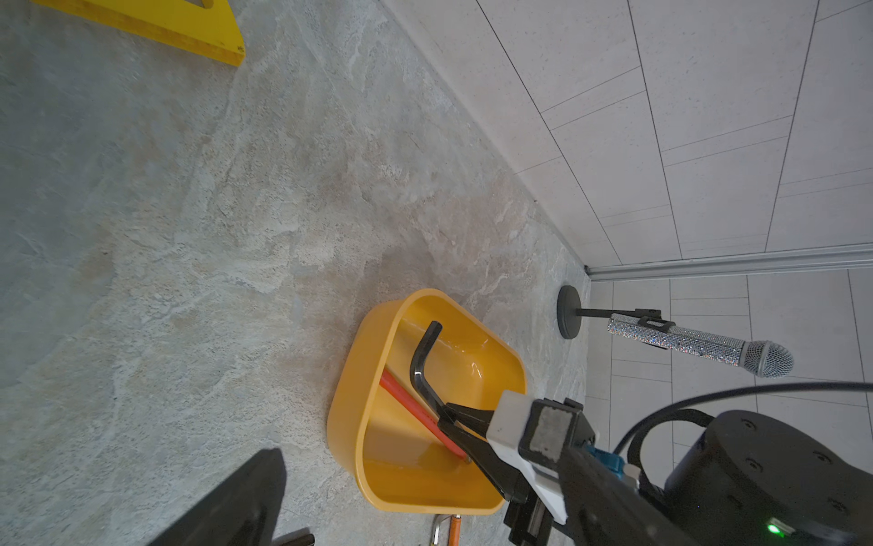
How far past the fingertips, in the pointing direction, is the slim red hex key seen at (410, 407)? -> 161 millimeters
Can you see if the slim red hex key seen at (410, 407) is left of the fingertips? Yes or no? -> yes
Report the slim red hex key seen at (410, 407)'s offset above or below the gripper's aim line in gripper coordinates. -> down by 153 millimeters
